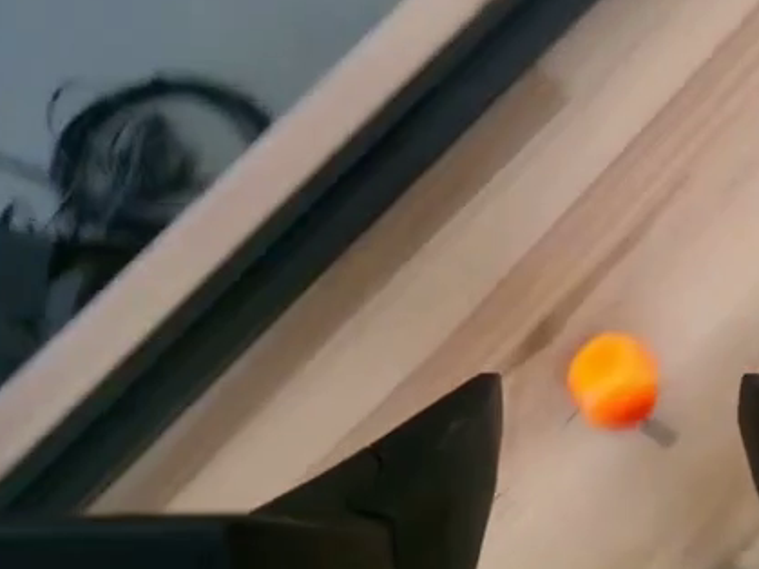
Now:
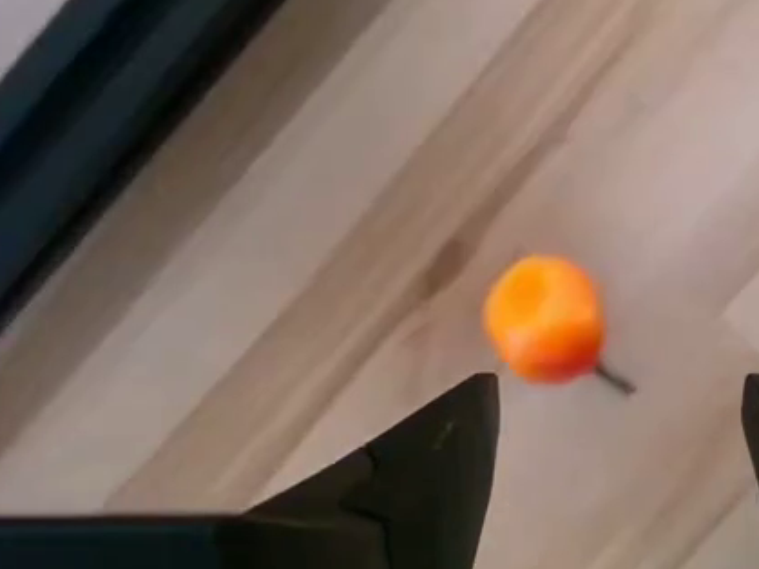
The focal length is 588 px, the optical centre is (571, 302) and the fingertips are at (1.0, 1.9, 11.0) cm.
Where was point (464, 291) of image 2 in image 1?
[549, 360]
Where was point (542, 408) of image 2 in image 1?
[606, 450]
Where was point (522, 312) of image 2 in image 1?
[599, 372]
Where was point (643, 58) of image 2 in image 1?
[692, 196]
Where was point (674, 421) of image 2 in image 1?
[706, 466]
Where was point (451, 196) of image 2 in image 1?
[544, 293]
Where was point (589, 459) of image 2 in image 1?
[637, 493]
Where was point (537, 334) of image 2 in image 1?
[609, 390]
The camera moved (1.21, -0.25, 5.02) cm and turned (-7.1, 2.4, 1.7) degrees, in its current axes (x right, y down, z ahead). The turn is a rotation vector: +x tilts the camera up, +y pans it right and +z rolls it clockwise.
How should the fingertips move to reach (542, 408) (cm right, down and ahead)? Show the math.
In image 1: (606, 450)
Lens distortion: small
With the camera's turn undone = (606, 450) rotated by (7.1, -2.4, -1.7) degrees = (584, 374)
Shift in x = 584 − 542 = 42 px
Pixels from centre = 584 − 571 = 13 px
Depth = (focal length × move right − pixels from centre × move ahead) ÷ shift = (588 × 1.21 − 13 × 5.02) ÷ 42 = (711.48 − 65.26) ÷ 42 = 646.22 ÷ 42 = 15.4 cm
Right of the camera = (x − centre x) × depth ÷ focal length = (542 − 571) × 15.4 ÷ 588 = -0.8 cm
Down from the camera = (y − centre y) × depth ÷ focal length = (408 − 302) × 15.4 ÷ 588 = 2.8 cm
From the fingertips = (right, down, depth) − fingertips = (-0.8, 2.8, 15.4) − (1.0, 1.9, 11.0) = (-1.8, 0.9, 4.4) cm
Between the fingers? no
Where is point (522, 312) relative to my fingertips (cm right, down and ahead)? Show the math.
In image 1: (599, 372)
Lens distortion: small
With the camera's turn undone = (599, 372) rotated by (7.1, -2.4, -1.7) degrees = (575, 298)
Shift in x = 575 − 522 = 53 px
Pixels from centre = 575 − 571 = 4 px
Depth = (focal length × move right − pixels from centre × move ahead) ÷ shift = (588 × 1.21 − 4 × 5.02) ÷ 53 = (711.48 − 20.08) ÷ 53 = 691.4 ÷ 53 = 13.0 cm
Right of the camera = (x − centre x) × depth ÷ focal length = (522 − 571) × 13.0 ÷ 588 = -1.1 cm
Down from the camera = (y − centre y) × depth ÷ focal length = (312 − 302) × 13.0 ÷ 588 = 0.2 cm
From the fingertips = (right, down, depth) − fingertips = (-1.1, 0.2, 13.0) − (1.0, 1.9, 11.0) = (-2.1, -1.7, 2.0) cm
Between the fingers? no
